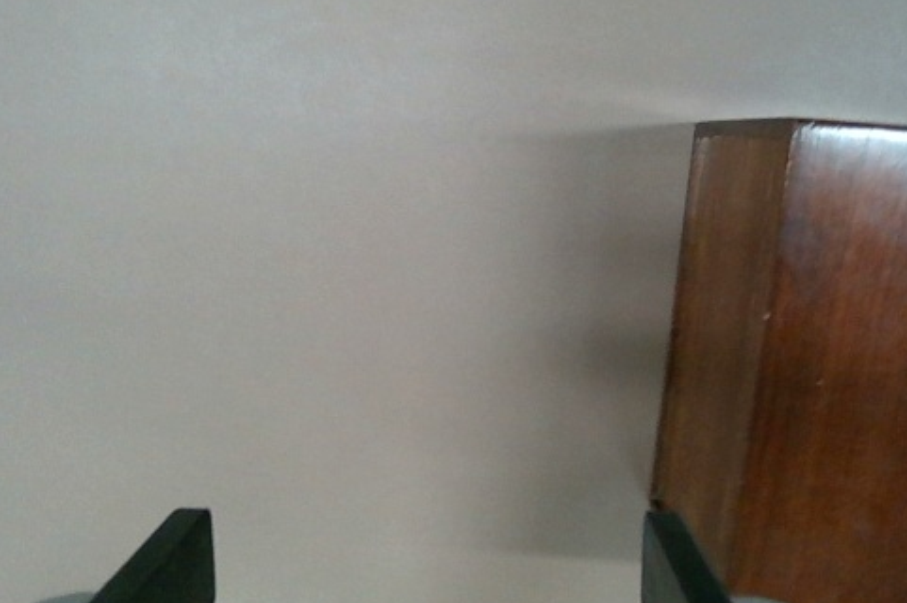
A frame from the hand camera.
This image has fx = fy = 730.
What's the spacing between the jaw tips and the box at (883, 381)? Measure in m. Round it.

0.36 m

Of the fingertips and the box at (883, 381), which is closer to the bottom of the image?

the fingertips

